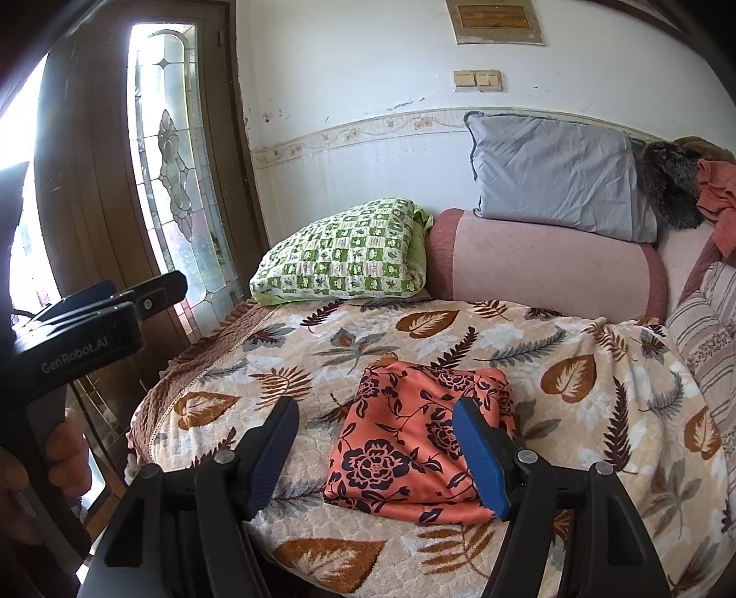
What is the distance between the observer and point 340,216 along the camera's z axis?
867 millimetres

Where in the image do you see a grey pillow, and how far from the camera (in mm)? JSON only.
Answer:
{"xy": [557, 177], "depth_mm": 629}

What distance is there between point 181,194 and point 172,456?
0.984 metres

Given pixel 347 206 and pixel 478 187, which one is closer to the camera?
pixel 478 187

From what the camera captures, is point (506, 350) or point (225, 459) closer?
point (225, 459)

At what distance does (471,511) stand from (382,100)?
122.0cm

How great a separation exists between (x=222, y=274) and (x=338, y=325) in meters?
0.768

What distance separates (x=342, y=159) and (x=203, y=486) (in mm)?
1224

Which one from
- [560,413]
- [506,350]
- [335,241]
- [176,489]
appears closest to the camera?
[176,489]

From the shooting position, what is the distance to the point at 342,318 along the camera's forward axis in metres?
0.731

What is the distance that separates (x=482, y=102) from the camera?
699 mm

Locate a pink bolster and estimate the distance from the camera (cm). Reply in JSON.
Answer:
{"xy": [543, 262], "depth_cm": 66.1}

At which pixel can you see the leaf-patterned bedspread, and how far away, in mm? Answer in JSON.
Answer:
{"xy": [575, 377], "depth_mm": 450}

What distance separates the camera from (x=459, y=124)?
0.776 metres

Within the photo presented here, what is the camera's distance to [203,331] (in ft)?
3.528

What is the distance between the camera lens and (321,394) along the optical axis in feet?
1.658

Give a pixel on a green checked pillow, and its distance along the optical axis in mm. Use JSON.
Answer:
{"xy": [343, 251], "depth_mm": 748}

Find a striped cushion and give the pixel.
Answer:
[709,331]

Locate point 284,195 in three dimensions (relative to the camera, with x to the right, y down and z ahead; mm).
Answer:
(-438, -634, 1242)

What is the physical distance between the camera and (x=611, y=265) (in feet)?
1.878

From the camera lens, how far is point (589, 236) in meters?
0.628

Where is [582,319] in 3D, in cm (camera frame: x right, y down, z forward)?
(56.0, -1.3, 60.6)
